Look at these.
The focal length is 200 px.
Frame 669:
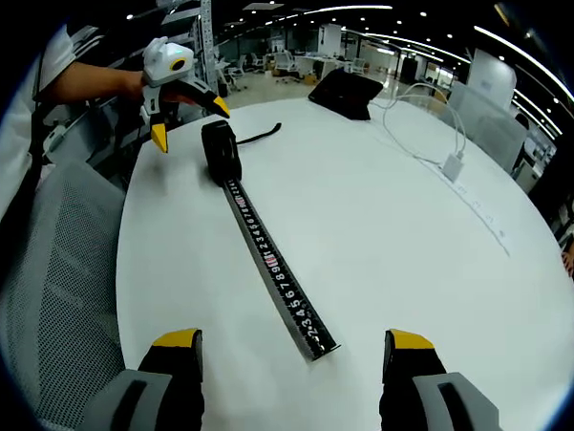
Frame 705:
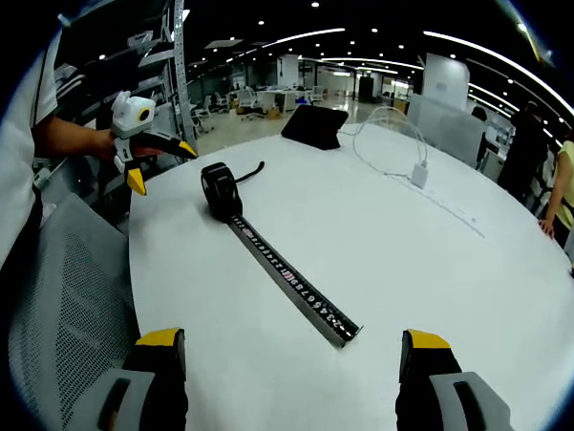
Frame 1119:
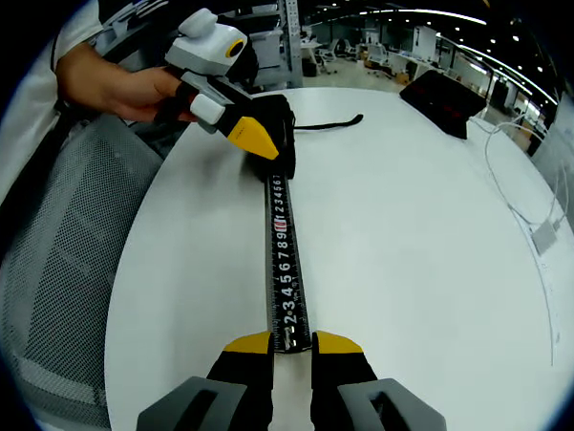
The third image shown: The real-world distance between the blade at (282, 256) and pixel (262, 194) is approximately 9.7 centimeters.
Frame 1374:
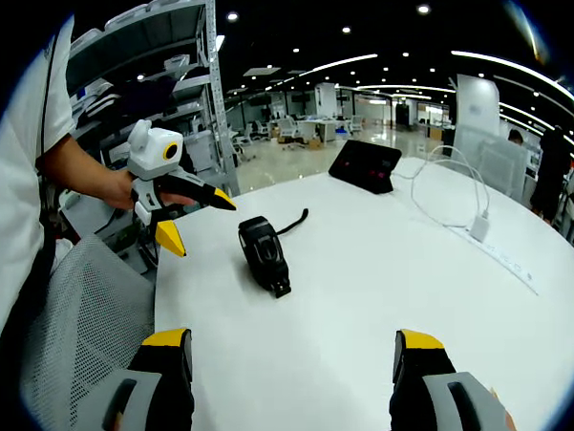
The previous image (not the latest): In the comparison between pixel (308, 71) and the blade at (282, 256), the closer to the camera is the blade at (282, 256).
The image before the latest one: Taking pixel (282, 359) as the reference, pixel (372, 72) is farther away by 316.1 centimeters.
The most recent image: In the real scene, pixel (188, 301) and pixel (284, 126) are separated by 517.2 centimeters, point to point.
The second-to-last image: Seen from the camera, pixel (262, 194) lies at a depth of 21.7 centimeters.
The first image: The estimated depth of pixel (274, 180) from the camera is 29.5 centimeters.
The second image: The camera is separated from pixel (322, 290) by 22.0 centimeters.
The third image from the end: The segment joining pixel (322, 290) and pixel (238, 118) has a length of 495.2 centimeters.
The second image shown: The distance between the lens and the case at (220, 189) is 29.6 centimeters.
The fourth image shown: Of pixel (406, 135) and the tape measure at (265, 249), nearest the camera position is the tape measure at (265, 249).
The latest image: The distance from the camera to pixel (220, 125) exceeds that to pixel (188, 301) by 61.5 centimeters.
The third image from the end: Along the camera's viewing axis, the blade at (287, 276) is 22.7 centimeters out.
